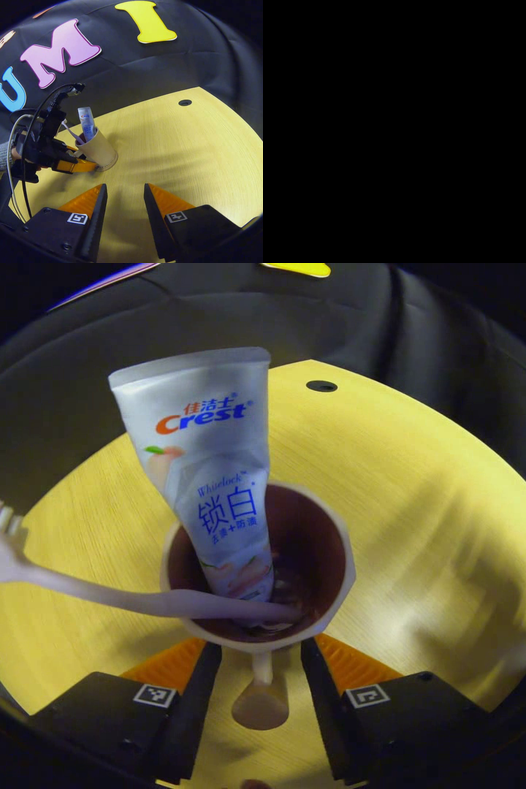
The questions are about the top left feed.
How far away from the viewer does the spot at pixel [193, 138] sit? approximately 26.1 centimeters
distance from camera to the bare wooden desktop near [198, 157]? approximately 21.5 centimeters
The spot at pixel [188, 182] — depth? approximately 18.3 centimeters
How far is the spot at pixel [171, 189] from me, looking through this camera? approximately 18.5 centimeters
